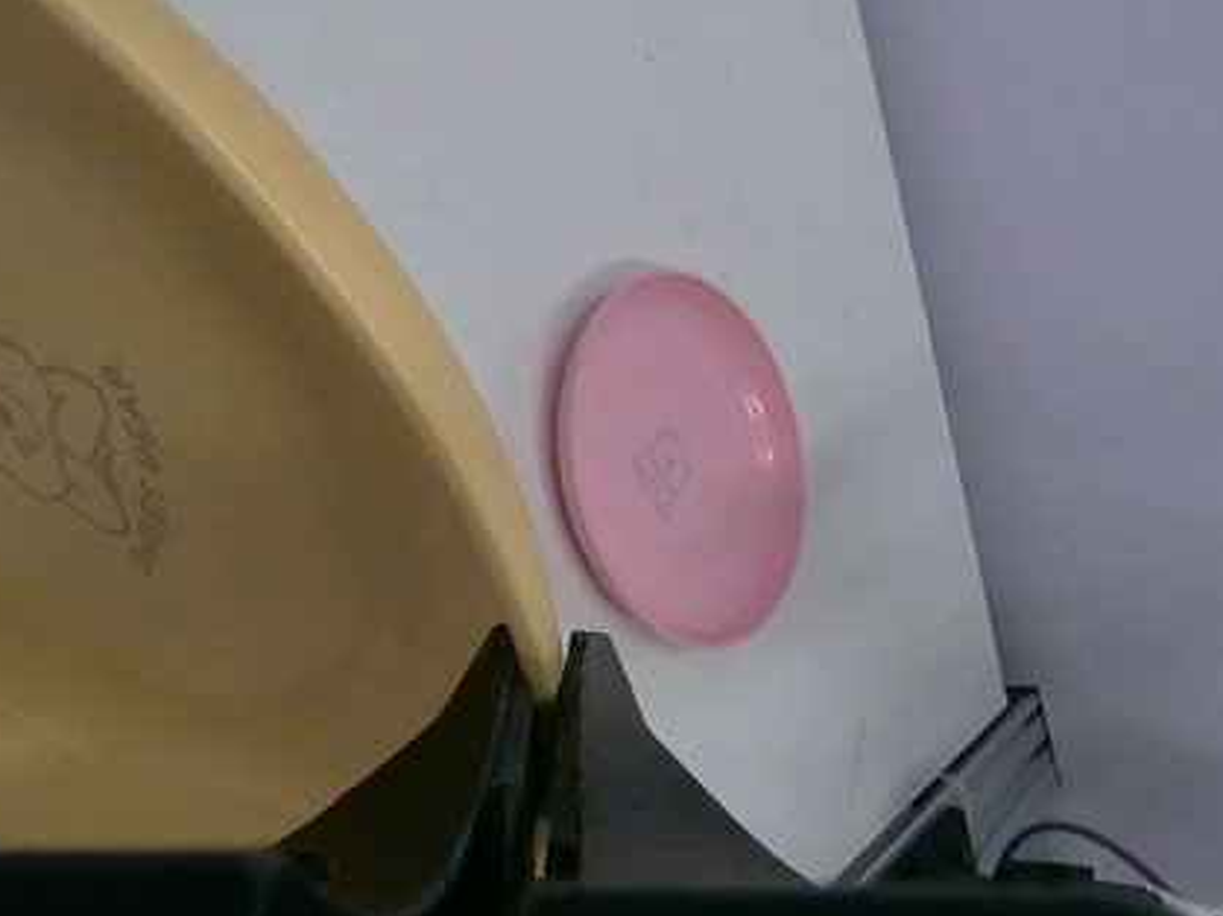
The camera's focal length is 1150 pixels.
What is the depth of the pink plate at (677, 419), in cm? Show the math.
True span ≈ 19.5 cm
Edges: (681, 273), (681, 639)
Span in pixels = 639 - 273 = 366 px
Distance from the camera = focal length × true span / span in pixels = 1150 × 19.5 / 366 = 61.3 cm
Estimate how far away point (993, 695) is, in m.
0.91
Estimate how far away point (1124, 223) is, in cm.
83.0
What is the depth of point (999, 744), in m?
0.89
